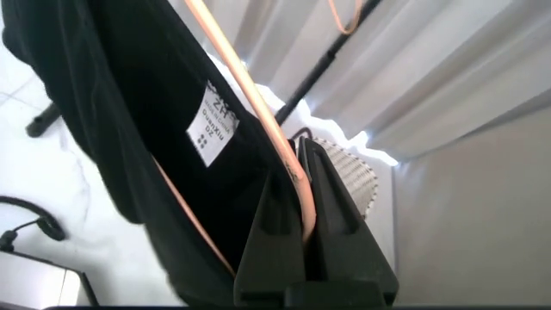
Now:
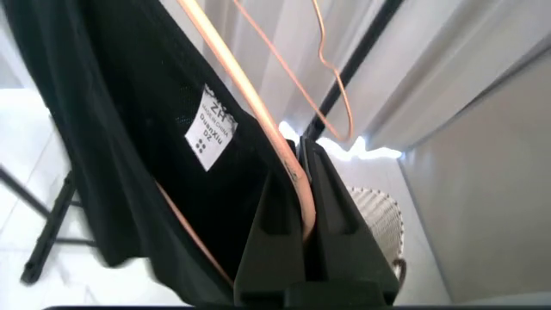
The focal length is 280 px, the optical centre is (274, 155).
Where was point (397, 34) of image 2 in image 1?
[428, 33]
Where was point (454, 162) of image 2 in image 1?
[442, 180]
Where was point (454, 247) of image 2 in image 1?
[415, 256]
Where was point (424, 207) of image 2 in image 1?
[401, 216]
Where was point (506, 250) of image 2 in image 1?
[461, 266]
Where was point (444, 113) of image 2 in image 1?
[448, 132]
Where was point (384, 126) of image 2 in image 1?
[390, 127]
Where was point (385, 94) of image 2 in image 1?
[400, 91]
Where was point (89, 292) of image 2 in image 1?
[79, 164]
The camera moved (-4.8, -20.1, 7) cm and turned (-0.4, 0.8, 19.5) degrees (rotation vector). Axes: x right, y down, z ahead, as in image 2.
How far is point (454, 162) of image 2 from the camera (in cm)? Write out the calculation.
Same point in image 1: (442, 180)
Lens distortion: small
Without the rotation = (442, 180) rotated by (0.4, -0.8, -19.5) degrees = (435, 121)
Parallax in y = 121 − 162 = -41 px
Pixels from centre = 121 − 155 = -34 px
Depth = (focal length × move down − pixels from centre × move ahead) ÷ parallax = (280 × (-20.1) − (-34) × 7) ÷ (-41) = (-5628 − (-238)) ÷ (-41) = -5390 ÷ (-41) = 131.5 cm
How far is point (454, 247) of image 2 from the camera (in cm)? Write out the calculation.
Same point in image 1: (415, 256)
Lens distortion: small
Without the rotation = (415, 256) rotated by (0.4, -0.8, -19.5) degrees = (435, 201)
Parallax in y = 201 − 247 = -46 px
Pixels from centre = 201 − 155 = 46 px
Depth = (focal length × move down − pixels from centre × move ahead) ÷ parallax = (280 × (-20.1) − 46 × 7) ÷ (-46) = (-5628 − 322) ÷ (-46) = -5950 ÷ (-46) = 129.3 cm
